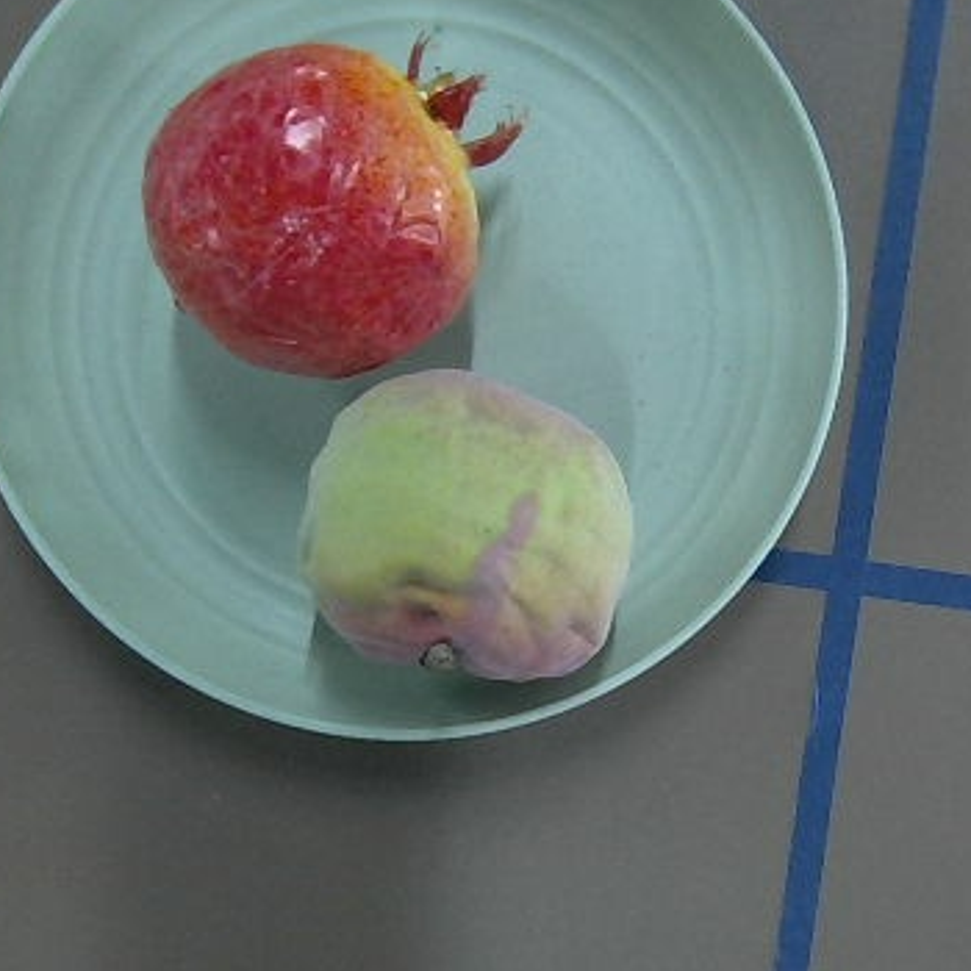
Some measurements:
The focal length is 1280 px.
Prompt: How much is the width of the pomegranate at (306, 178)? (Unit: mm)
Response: ~75 mm

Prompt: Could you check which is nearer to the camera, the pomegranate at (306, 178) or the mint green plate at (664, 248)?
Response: the pomegranate

